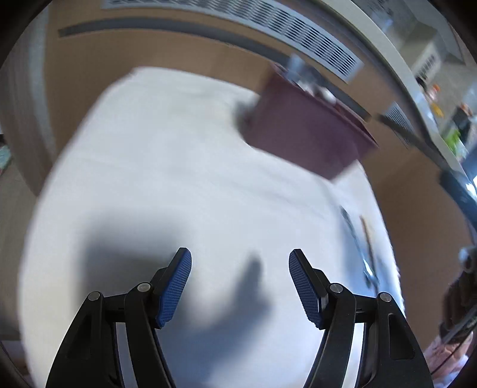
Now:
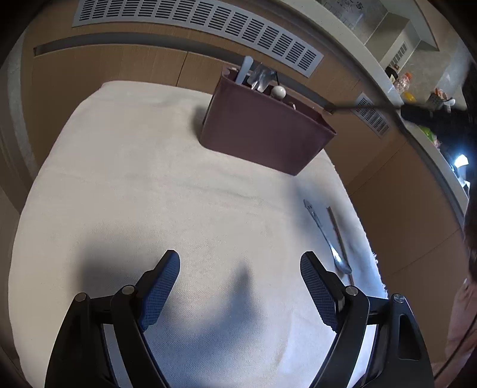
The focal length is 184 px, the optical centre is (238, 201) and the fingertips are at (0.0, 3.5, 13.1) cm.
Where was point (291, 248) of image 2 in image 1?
[328, 257]
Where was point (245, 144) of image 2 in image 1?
[291, 146]
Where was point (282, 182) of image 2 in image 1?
[323, 187]
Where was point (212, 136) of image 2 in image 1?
[259, 134]
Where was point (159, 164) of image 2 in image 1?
[197, 157]
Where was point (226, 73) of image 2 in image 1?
[279, 72]
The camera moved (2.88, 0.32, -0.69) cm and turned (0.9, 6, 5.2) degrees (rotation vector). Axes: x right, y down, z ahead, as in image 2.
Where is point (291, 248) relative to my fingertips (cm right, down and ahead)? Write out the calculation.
Match in image 1: (328, 257)
Lens distortion: too large to triangulate
Depth by eye ≈ 21.1 cm
Right of the camera ≈ 6.4 cm
Down from the camera ≈ 5.6 cm
Offset = (right, down, depth) − fingertips = (6.4, 5.6, 21.1) − (0.0, 3.5, 13.1) = (6.4, 2.1, 8.0) cm
Would the fingertips close on that exact spot? no
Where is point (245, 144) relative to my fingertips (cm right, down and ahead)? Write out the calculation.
Match in image 1: (291, 146)
Lens distortion: too large to triangulate
Depth by eye ≈ 24.8 cm
Right of the camera ≈ 1.0 cm
Down from the camera ≈ -8.0 cm
Offset = (right, down, depth) − fingertips = (1.0, -8.0, 24.8) − (0.0, 3.5, 13.1) = (1.0, -11.5, 11.7) cm
Would the fingertips close on that exact spot? no
